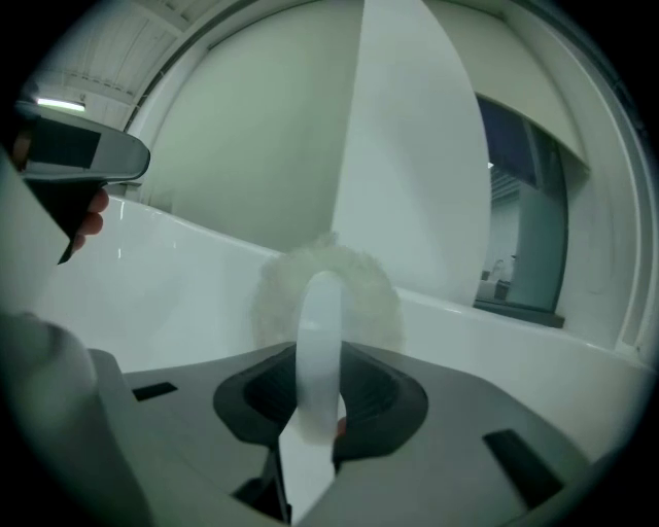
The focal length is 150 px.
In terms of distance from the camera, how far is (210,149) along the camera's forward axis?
45.2 centimetres
